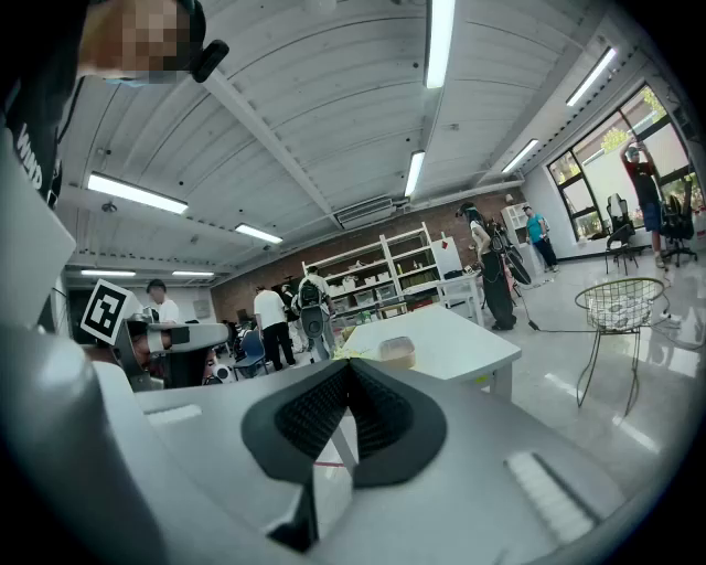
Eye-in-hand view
- depth of the container seen at (396,351) (meters): 0.51
- camera range to pixel (316,162) (meters): 2.09
- greater camera distance (pixel (455,167), pixel (388,359)): pixel (455,167)
- distance from pixel (447,176) to the container seen at (396,351) (meters): 4.16
- depth reading for pixel (323,255) (meters): 4.38
- pixel (447,176) depth (meters): 3.09
- 3D distance between pixel (388,359) and pixel (307,221) (meters): 3.88
- sensor-to-pixel (366,268) distance (meters): 3.89
